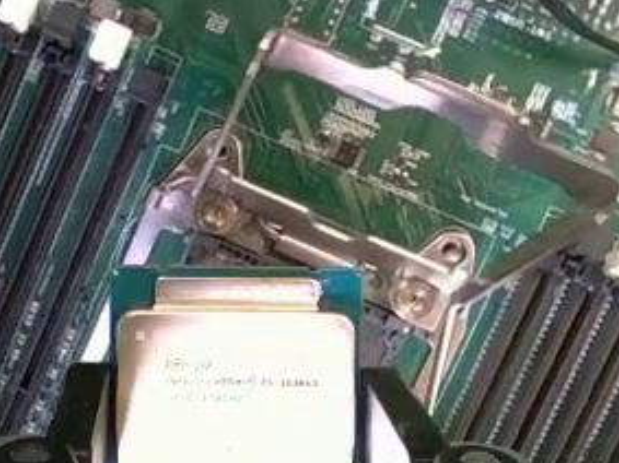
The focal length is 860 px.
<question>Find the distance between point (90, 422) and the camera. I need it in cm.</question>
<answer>12.3</answer>
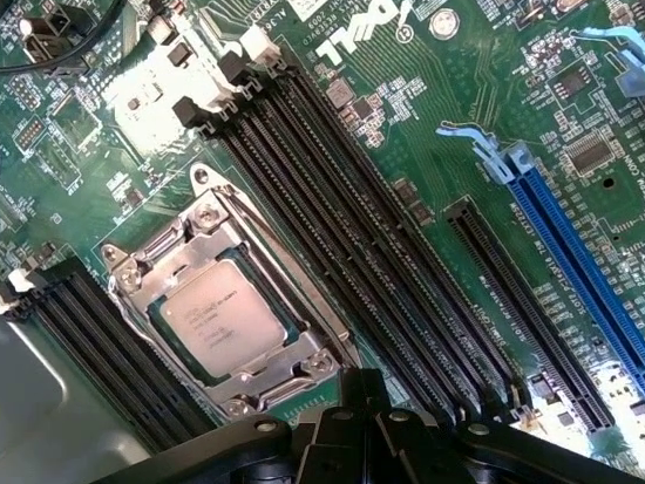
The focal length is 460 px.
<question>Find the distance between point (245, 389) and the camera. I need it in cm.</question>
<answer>18.7</answer>
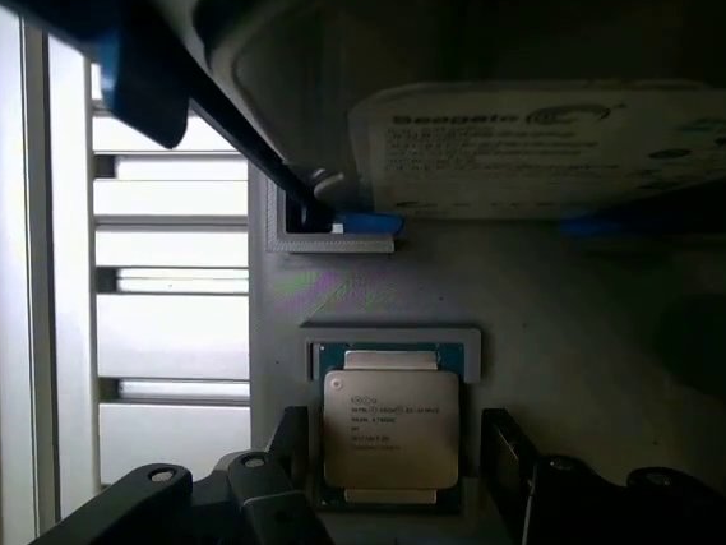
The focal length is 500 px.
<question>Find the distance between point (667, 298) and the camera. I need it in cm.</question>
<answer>16.3</answer>
